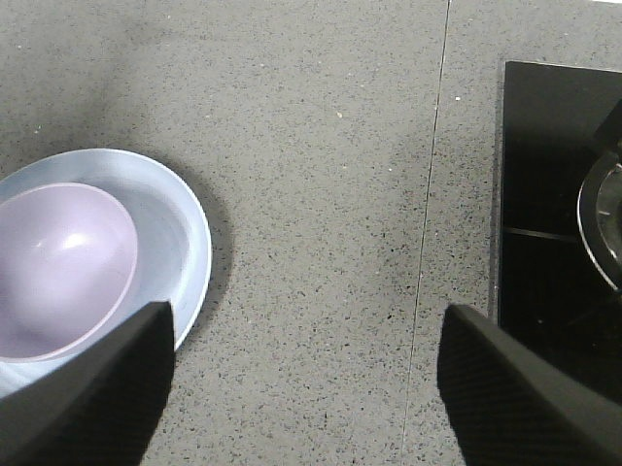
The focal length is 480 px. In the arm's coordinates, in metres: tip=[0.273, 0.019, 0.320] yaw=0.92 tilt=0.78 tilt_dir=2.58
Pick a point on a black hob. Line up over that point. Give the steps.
Black hob: at (558, 306)
Where the gripper would land: (330, 396)
Offset right in the image ≈ 0.171 m
Offset up in the image ≈ 0.067 m
Image right, in the arm's axes = (cos(yaw), sin(yaw)) = (cos(0.92), sin(0.92)) = (0.606, 0.796)
Image up, in the arm's axes = (-sin(yaw), cos(yaw)) = (-0.796, 0.606)
Move = offset right × image right + offset up × image up = 0.171 × (0.606, 0.796) + 0.067 × (-0.796, 0.606) = (0.050, 0.177) m
Target = tip + move = (0.273, 0.019) + (0.050, 0.177) = (0.323, 0.196) m
Distance to move = √(0.050² + 0.177²) = 0.184 m
Lined up already (within 0.02 m)? 0.184 ≥ 0.02, so no
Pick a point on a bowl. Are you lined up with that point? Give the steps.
Bowl: at (68, 235)
Where the gripper would land: (330, 396)
Offset right in the image ≈ -0.221 m
Offset up in the image ≈ 0.126 m
Image right, in the arm's axes = (cos(yaw), sin(yaw)) = (cos(0.92), sin(0.92)) = (0.606, 0.796)
Image up, in the arm's axes = (-sin(yaw), cos(yaw)) = (-0.796, 0.606)
Move = offset right × image right + offset up × image up = -0.221 × (0.606, 0.796) + 0.126 × (-0.796, 0.606) = (-0.234, -0.100) m
Target = tip + move = (0.273, 0.019) + (-0.234, -0.100) = (0.039, -0.081) m
Distance to move = √((-0.234)² + (-0.100)²) = 0.254 m
Lined up (within 0.02 m)? 0.254 ≥ 0.02, so no
